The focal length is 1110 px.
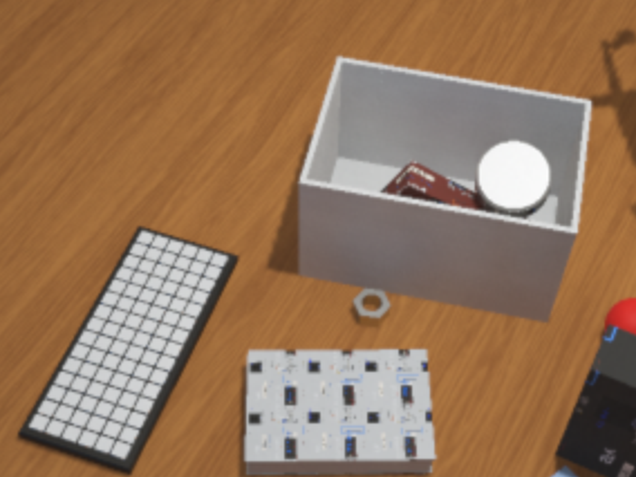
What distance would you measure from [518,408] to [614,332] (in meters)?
0.192

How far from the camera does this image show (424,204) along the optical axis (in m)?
1.180

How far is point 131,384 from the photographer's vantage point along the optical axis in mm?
1215

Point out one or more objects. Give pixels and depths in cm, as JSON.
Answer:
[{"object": "book", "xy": [339, 413], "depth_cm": 117.9}]

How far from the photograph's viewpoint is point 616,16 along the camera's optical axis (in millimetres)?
1626

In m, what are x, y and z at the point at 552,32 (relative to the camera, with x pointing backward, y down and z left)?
(-1.602, -0.297, -0.338)

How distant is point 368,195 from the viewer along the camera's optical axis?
1188mm

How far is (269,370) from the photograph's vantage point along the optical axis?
3.972ft

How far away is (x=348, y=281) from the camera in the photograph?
131.7 cm

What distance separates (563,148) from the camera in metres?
1.341

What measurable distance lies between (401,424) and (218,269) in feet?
0.975

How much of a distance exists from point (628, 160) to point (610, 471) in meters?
0.468

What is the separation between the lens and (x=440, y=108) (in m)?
1.335

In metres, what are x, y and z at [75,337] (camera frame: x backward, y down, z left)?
(-1.255, 0.111, 0.274)
